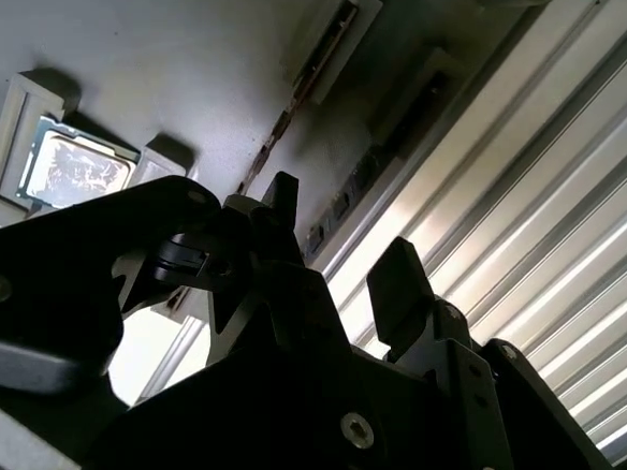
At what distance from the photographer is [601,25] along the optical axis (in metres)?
0.152

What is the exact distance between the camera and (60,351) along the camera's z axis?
6.1 centimetres

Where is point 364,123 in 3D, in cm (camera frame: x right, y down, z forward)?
(2.0, -4.3, 16.5)

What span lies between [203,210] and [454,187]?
0.385 ft

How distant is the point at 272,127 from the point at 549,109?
11.0 cm

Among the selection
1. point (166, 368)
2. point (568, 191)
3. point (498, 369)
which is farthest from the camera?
point (166, 368)

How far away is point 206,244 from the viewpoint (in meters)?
0.102

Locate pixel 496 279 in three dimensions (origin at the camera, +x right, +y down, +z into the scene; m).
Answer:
(0.089, 0.022, 0.203)

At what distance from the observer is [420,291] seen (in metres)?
0.126

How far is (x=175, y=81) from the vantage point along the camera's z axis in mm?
157

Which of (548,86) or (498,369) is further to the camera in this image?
(548,86)

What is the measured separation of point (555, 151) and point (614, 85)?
1.22 inches

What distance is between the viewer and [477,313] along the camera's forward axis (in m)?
0.214

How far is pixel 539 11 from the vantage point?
0.494 feet

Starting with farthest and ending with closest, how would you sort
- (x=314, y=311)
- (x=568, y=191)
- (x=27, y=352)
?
(x=568, y=191) → (x=314, y=311) → (x=27, y=352)

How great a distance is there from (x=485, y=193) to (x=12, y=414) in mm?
176

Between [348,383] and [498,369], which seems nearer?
[348,383]

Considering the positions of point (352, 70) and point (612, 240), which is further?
point (612, 240)

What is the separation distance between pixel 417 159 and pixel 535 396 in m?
0.106

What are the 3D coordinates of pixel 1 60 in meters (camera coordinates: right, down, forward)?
(-0.112, -0.063, 0.154)

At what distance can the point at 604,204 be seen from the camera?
18.4cm

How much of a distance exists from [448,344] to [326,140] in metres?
0.097

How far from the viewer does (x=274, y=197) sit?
0.429ft
